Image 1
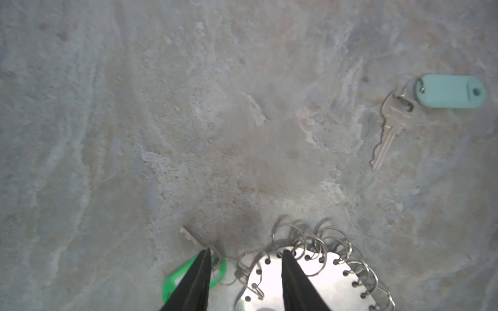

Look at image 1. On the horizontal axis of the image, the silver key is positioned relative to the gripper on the right.
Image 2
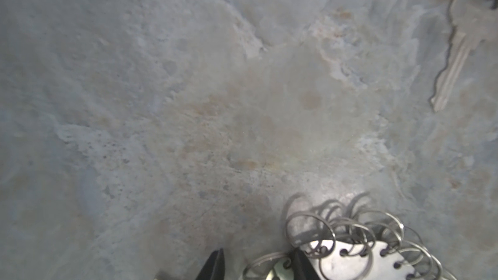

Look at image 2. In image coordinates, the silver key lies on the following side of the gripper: right.
